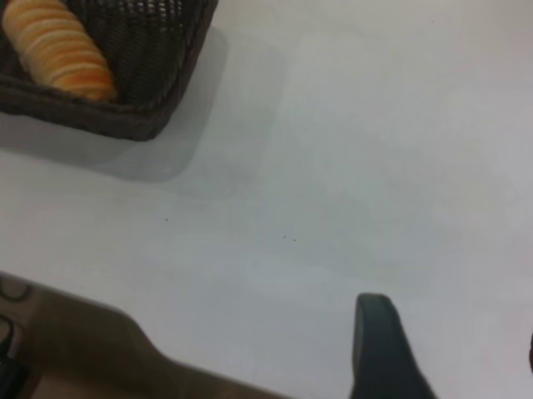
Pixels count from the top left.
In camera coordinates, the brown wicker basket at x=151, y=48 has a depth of 51.0 centimeters.
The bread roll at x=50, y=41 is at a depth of 43.6 centimeters.
